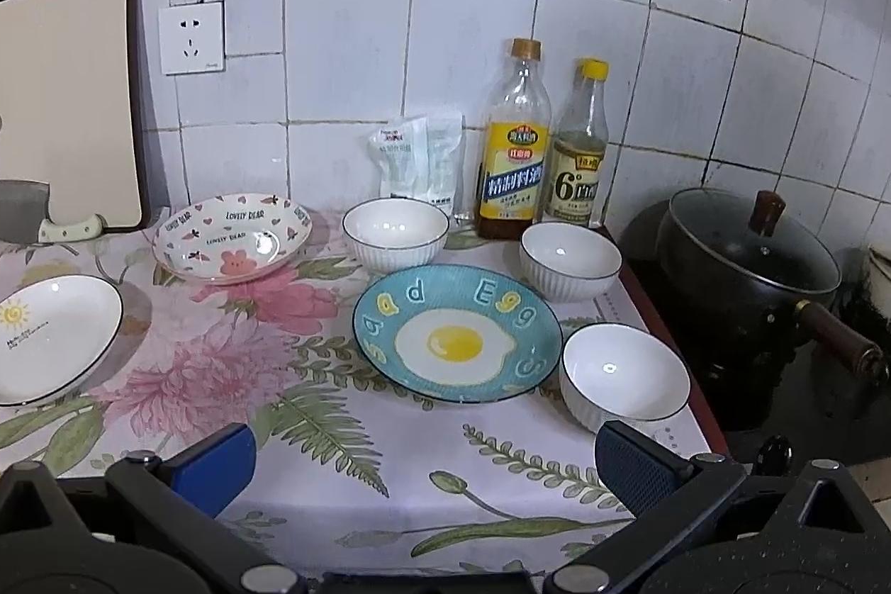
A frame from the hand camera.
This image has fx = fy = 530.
The estimated width of the packet is 10.6 centimetres.
The distance separating the black pot seen at <748, 273> and the pink-patterned deep plate seen at <228, 237> is roughly 61.9 centimetres.
Looking at the black pot and the packet, what sits nearer the lens is the black pot.
